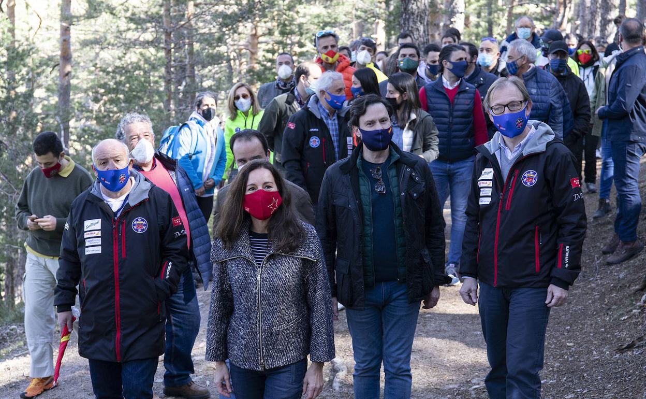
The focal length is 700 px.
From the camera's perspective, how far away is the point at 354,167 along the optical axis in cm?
436

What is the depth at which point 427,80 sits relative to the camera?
32.2 ft

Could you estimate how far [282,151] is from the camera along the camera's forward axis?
6676mm

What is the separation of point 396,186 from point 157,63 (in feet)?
54.6

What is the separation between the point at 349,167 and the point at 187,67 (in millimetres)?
18414

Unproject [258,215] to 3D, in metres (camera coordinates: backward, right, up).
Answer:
(-3.70, -0.35, -0.08)

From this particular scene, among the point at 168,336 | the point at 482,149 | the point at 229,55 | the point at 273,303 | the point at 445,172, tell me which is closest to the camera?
the point at 273,303

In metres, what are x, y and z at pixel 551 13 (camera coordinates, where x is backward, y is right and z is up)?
(-34.94, 11.46, 9.35)

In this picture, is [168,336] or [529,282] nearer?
[529,282]

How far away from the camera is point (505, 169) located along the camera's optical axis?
422 centimetres

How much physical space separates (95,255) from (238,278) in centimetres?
128

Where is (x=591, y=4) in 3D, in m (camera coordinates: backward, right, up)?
(-23.98, 9.28, 6.72)

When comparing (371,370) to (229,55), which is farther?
(229,55)

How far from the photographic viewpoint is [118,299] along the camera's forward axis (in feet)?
14.6

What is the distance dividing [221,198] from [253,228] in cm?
87

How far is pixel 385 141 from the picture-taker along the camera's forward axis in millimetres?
4305

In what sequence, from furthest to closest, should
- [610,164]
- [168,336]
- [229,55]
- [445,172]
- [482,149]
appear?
[229,55], [610,164], [445,172], [168,336], [482,149]

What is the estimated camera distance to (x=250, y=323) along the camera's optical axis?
365 centimetres

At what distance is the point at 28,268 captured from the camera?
6410 millimetres

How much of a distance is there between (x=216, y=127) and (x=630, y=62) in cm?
462

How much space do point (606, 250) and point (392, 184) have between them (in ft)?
16.4

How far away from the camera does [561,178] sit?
13.1 feet

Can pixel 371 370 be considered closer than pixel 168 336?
Yes
